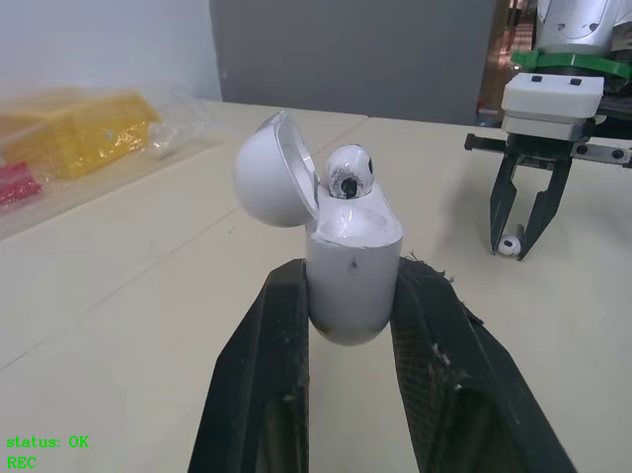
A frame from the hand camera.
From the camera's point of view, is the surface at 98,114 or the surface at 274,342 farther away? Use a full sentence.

Measured from the camera, the farther of the surface at 274,342 and the surface at 98,114 is the surface at 98,114.

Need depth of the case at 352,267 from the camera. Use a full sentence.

From the viewpoint of this photo, the case at 352,267 is 7.6 cm away.

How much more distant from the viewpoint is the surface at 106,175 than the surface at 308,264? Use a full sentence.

The camera's distance to the surface at 106,175 is greater than its distance to the surface at 308,264 by 38.0 cm.

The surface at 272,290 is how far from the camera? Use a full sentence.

In camera coordinates, the surface at 272,290 has a depth of 7.8 cm.

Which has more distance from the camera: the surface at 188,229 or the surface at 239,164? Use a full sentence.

Ranking the surface at 239,164 and the surface at 188,229 by depth, the farther comes out as the surface at 188,229.

